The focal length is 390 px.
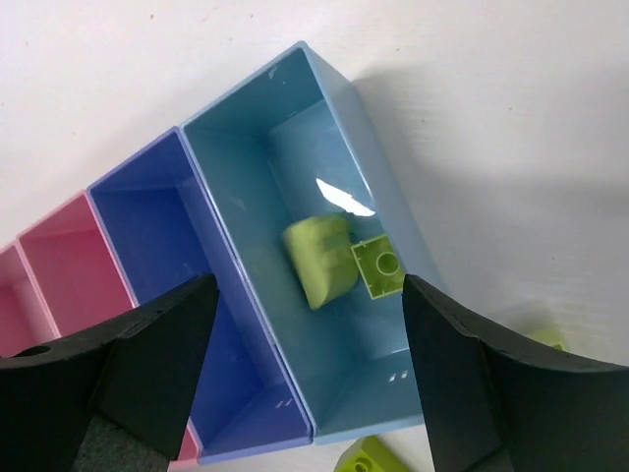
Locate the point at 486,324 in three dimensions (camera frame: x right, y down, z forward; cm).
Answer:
(4.0, 2.2, 9.4)

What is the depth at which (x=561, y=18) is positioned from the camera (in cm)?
18.5

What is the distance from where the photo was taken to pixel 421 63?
21.0 cm

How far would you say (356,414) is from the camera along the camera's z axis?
183 millimetres

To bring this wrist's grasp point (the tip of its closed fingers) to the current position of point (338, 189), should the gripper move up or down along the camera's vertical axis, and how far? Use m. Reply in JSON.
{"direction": "up", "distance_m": 0.046}

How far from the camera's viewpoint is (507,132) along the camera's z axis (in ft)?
0.66

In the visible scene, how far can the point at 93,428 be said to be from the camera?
0.234 feet

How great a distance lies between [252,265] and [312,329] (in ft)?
0.18

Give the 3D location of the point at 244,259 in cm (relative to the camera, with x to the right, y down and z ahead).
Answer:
(-3.9, 1.3, 19.2)

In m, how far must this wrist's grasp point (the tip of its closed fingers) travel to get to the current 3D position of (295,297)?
0.07

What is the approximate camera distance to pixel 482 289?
8.49 inches

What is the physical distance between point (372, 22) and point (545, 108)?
0.10 metres

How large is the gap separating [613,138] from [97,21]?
345mm

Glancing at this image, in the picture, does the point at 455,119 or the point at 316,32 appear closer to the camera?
the point at 455,119

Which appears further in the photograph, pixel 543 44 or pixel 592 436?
pixel 543 44

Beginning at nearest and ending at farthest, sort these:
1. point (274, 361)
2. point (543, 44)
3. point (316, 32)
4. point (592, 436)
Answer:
point (592, 436) < point (543, 44) < point (316, 32) < point (274, 361)

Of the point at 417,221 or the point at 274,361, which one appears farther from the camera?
the point at 274,361

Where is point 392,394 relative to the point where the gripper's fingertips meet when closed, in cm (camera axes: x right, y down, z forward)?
(4.0, 5.9, 3.7)

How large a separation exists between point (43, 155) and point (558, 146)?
1.257 ft

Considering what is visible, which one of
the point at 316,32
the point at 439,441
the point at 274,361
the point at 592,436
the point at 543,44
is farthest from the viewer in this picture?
the point at 274,361

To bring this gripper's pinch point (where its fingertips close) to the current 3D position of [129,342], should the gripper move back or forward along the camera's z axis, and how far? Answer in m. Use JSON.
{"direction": "back", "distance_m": 0.065}

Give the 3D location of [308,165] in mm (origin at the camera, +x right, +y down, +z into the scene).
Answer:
(-9, -42, 240)

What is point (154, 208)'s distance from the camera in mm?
255

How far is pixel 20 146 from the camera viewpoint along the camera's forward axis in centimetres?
33.5

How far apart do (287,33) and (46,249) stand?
21.4 centimetres

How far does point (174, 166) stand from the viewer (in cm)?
23.7

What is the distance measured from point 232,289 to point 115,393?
7.67 inches
